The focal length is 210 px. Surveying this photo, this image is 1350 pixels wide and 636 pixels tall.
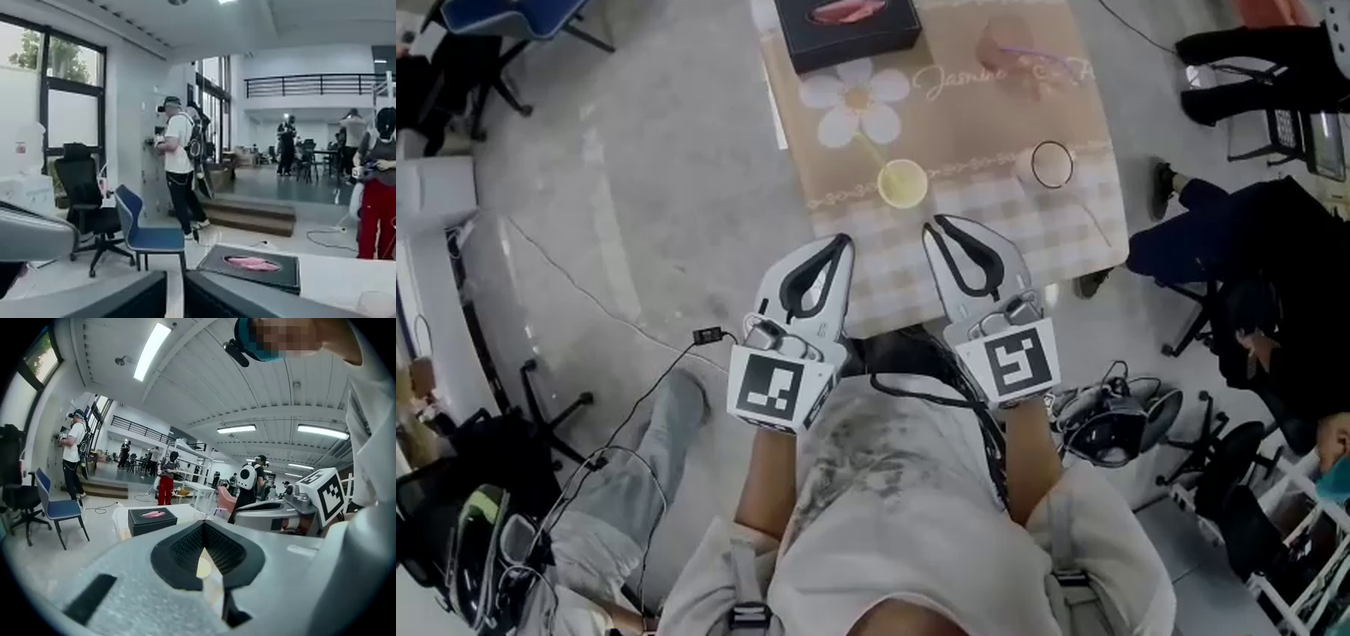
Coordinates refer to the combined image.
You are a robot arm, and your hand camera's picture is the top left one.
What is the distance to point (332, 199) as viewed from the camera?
301.3 centimetres

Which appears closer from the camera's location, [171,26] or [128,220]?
[128,220]

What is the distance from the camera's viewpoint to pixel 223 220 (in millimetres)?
2795

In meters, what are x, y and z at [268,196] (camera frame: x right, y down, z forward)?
(1.117, 0.580, 3.301)

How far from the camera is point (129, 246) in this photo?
1312 millimetres

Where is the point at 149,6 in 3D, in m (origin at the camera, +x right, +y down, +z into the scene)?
(-0.567, -1.920, 2.369)

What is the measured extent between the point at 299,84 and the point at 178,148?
3.780 meters

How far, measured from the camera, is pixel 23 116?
6.544ft

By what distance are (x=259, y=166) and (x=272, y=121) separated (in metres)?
1.110

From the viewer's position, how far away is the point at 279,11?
2456mm

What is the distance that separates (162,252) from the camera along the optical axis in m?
1.320

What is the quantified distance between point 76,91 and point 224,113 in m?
3.303

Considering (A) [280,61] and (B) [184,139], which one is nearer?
(B) [184,139]

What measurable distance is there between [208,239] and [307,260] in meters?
1.963

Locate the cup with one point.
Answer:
(389,308)

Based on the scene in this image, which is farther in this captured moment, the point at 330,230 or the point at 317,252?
the point at 330,230

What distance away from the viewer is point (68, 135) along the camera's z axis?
250.2 cm

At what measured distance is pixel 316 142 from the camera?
481.7 centimetres
